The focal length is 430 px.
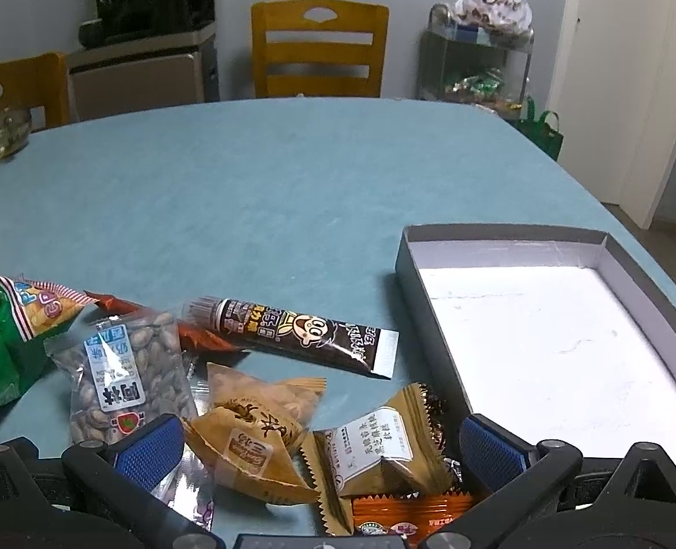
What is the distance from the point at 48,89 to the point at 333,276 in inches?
27.04

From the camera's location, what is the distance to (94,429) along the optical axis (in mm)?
169

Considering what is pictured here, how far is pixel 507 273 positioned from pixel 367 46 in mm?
1167

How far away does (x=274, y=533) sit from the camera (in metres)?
0.163

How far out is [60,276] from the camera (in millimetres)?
299

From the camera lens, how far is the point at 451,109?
2.182ft

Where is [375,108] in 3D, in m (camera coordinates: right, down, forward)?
(0.059, -0.259, 0.632)

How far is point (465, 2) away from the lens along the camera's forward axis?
113.3 cm

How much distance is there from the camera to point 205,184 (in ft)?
1.361

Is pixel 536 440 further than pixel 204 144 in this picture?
No

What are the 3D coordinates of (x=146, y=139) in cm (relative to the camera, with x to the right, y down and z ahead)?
(-25.9, -19.1, 52.7)

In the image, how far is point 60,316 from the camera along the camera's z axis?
22.1 centimetres

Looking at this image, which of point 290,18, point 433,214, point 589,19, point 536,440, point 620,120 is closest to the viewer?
point 536,440

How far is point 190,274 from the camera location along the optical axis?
304mm

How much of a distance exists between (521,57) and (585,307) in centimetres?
136.4

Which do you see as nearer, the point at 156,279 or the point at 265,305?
the point at 265,305

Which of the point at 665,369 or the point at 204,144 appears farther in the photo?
the point at 204,144

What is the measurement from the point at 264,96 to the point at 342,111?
81.4 centimetres

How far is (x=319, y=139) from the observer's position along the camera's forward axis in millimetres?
514

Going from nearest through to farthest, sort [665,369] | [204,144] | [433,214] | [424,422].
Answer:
[424,422] → [665,369] → [433,214] → [204,144]

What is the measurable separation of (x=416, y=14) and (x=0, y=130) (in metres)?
1.342

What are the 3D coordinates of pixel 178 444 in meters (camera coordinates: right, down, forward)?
(-0.046, 0.048, 0.111)

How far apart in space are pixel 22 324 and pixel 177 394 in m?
0.111
